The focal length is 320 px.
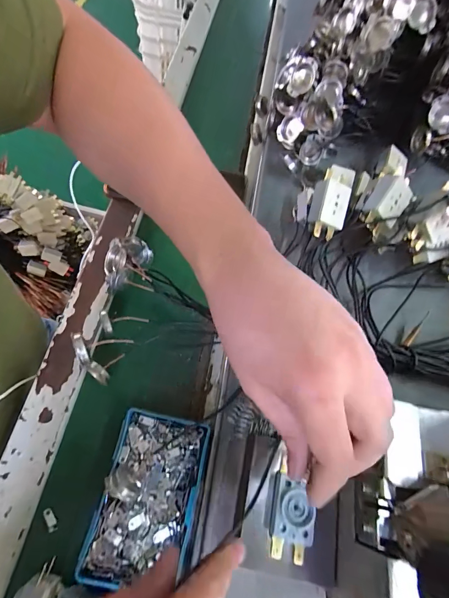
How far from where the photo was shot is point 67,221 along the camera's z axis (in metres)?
0.80

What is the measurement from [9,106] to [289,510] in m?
0.31

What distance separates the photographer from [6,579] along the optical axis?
227 millimetres

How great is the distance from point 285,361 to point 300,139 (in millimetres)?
335

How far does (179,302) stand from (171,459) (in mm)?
136

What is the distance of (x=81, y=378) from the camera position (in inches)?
11.40

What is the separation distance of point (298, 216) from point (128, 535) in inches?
12.74

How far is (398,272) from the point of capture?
357 millimetres

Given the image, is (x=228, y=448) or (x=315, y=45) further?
(x=315, y=45)

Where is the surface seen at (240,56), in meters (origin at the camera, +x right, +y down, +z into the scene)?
(0.047, -0.736, 0.967)

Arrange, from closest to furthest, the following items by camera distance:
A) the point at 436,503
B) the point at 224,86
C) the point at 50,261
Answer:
the point at 436,503 → the point at 50,261 → the point at 224,86

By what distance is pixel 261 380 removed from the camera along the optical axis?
16.8 centimetres

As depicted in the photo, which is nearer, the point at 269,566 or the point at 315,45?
the point at 269,566

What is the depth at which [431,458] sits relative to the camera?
19.6 centimetres

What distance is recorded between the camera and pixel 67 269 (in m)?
0.74

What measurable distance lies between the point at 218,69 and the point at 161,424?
118.2 cm

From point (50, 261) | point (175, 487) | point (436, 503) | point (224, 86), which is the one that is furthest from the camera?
point (224, 86)

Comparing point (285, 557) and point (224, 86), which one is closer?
point (285, 557)

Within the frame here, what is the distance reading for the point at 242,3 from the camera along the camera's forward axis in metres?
0.80

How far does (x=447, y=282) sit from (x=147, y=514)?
37.1cm

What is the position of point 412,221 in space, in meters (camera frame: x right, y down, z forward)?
(0.165, -0.068, 0.280)

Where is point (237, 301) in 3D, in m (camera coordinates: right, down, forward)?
(0.007, 0.001, 0.166)

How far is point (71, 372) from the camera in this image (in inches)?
11.51
